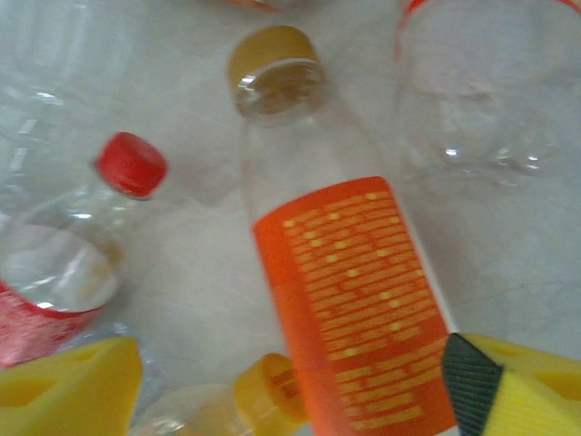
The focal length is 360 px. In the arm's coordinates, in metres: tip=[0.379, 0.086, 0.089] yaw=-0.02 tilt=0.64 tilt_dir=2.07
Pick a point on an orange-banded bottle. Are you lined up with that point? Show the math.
Orange-banded bottle: pixel (366, 322)
Where the gripper would land if lowered straight down: (310, 339)
Error right in the image ≈ 0.017 m
Error up in the image ≈ 0.006 m
Image right, in the arm's axes = (cos(yaw), sin(yaw)) = (cos(-0.02), sin(-0.02)) = (1.000, -0.020)
Image up, in the arm's axes = (-sin(yaw), cos(yaw)) = (0.020, 1.000)
Move = error right · image right + error up · image up = 0.017 · (1.000, -0.020) + 0.006 · (0.020, 1.000) = (0.017, 0.006) m
Target = tip + move = (0.379, 0.086) + (0.017, 0.006) = (0.396, 0.092) m
Length of the move = √(0.017² + 0.006²) = 0.018 m
Lined up (within 0.02 m)? 0.018 < 0.02, so yes
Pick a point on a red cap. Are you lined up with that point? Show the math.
Red cap: pixel (130, 163)
Where the gripper would land if lowered straight down: (310, 339)
Error right in the image ≈ -0.090 m
Error up in the image ≈ 0.068 m
Image right, in the arm's axes = (cos(yaw), sin(yaw)) = (cos(-0.02), sin(-0.02)) = (1.000, -0.020)
Image up, in the arm's axes = (-sin(yaw), cos(yaw)) = (0.020, 1.000)
Move = error right · image right + error up · image up = -0.090 · (1.000, -0.020) + 0.068 · (0.020, 1.000) = (-0.089, 0.070) m
Target = tip + move = (0.379, 0.086) + (-0.089, 0.070) = (0.290, 0.156) m
Length of the move = √((-0.089)² + 0.070²) = 0.113 m
Lined up (within 0.02 m)? 0.113 ≥ 0.02, so no
